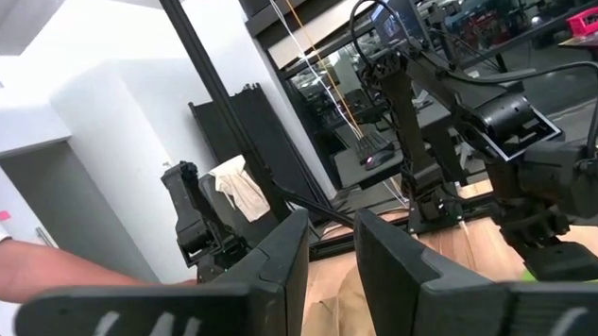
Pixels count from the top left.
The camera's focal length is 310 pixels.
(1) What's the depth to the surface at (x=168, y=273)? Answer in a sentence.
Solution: From where the picture was taken, the surface at (x=168, y=273) is about 3.60 m away.
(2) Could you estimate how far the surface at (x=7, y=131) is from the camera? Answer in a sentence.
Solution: The surface at (x=7, y=131) appears at a camera distance of 3.09 m.
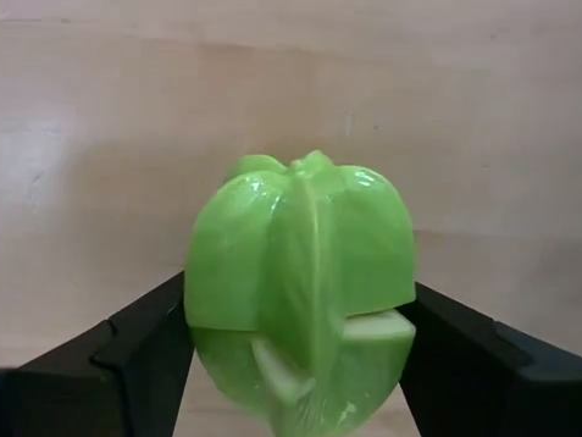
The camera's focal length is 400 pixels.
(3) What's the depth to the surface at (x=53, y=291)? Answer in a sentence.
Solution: From where the picture was taken, the surface at (x=53, y=291) is about 0.11 m away.
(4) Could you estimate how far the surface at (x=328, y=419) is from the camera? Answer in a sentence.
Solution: The surface at (x=328, y=419) appears at a camera distance of 0.09 m.
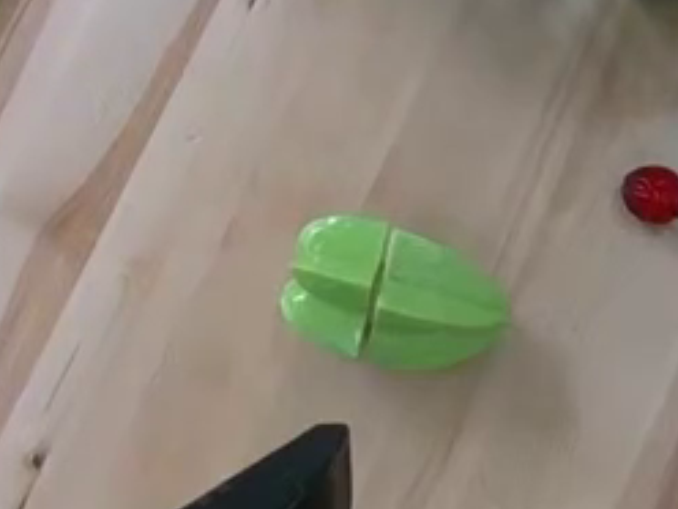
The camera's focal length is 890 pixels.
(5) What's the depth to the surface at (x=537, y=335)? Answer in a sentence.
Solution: From where the picture was taken, the surface at (x=537, y=335) is about 0.32 m away.
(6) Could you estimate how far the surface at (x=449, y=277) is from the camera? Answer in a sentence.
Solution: The surface at (x=449, y=277) appears at a camera distance of 0.30 m.
